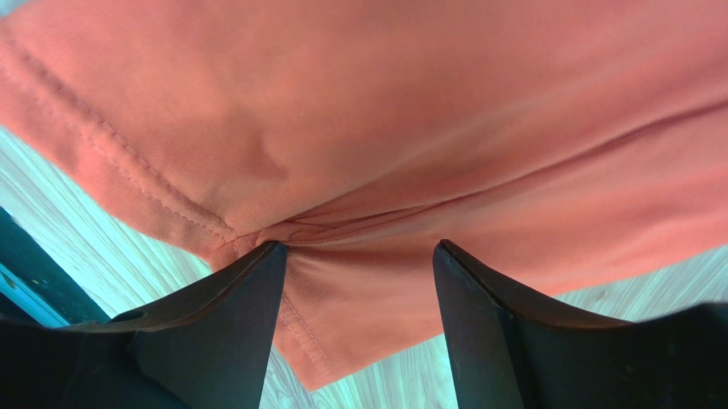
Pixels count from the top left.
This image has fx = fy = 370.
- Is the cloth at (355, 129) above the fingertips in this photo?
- Yes.
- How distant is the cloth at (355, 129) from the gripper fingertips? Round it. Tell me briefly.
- 5 cm in a straight line.
